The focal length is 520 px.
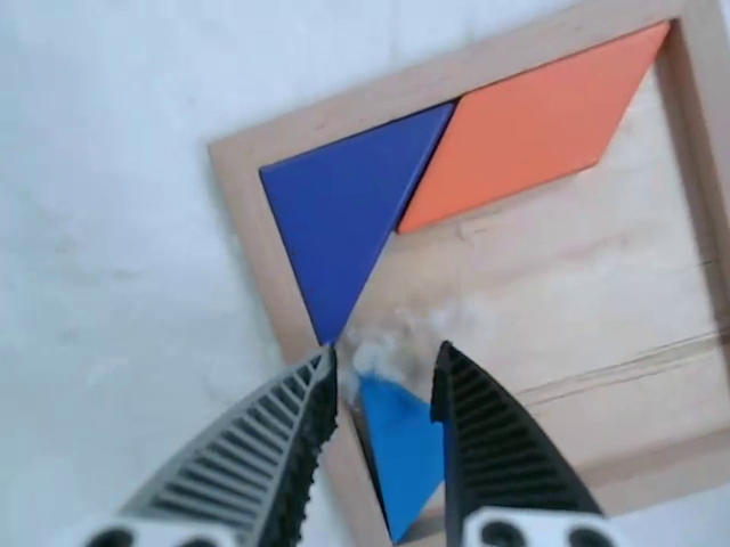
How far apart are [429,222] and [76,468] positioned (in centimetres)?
11.2

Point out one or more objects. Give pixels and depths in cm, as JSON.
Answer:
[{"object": "tray", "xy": [243, 222], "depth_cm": 12.0}]

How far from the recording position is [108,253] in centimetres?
12.6

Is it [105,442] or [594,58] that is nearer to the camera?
[594,58]

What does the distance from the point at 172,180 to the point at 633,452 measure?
13.2 centimetres

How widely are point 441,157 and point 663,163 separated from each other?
0.051 meters

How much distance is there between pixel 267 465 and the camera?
92 millimetres

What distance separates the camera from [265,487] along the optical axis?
0.088 m

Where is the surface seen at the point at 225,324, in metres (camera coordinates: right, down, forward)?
(-0.032, 0.014, 0.129)

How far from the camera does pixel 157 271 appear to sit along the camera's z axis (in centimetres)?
12.7

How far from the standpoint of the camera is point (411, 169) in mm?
115

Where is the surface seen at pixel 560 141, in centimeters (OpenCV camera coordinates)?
(4.5, -2.7, 11.4)

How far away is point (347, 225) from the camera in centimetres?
11.8

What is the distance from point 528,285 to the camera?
0.409 feet

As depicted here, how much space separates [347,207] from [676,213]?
0.250 ft

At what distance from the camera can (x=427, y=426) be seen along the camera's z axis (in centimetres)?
13.0

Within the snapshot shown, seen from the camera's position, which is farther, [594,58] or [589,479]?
[589,479]
